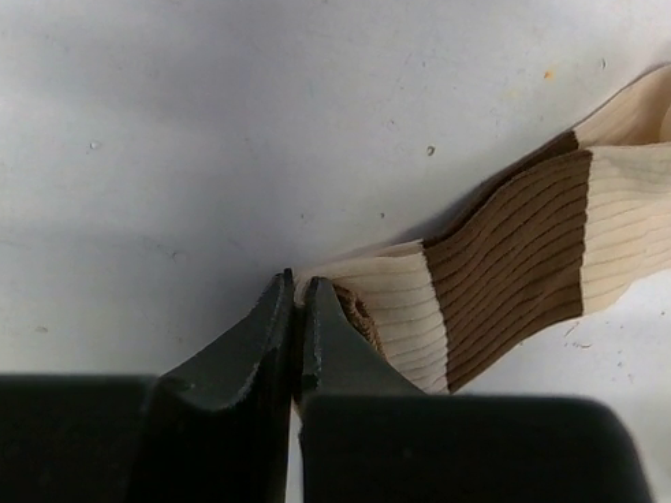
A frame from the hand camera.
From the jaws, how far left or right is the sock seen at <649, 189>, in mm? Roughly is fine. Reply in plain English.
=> About 120mm right.
